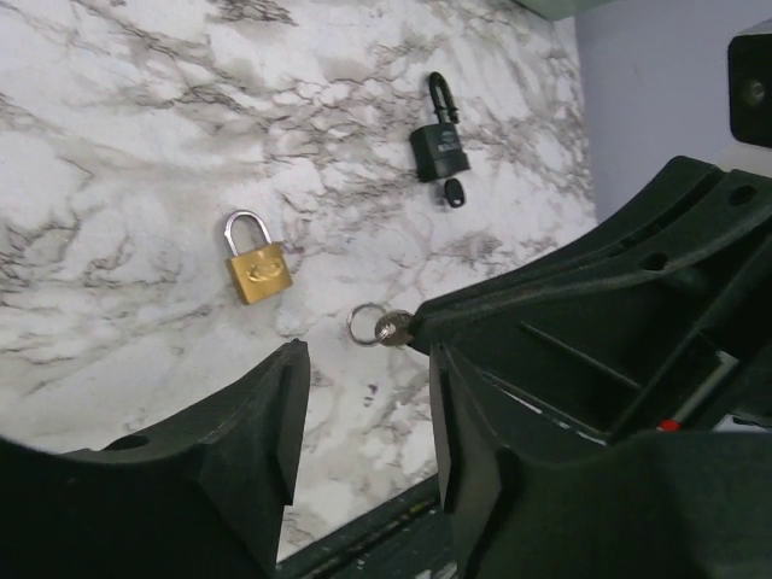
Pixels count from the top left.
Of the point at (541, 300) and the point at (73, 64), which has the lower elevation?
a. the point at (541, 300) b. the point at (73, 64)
b
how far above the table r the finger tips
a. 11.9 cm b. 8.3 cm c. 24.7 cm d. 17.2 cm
d
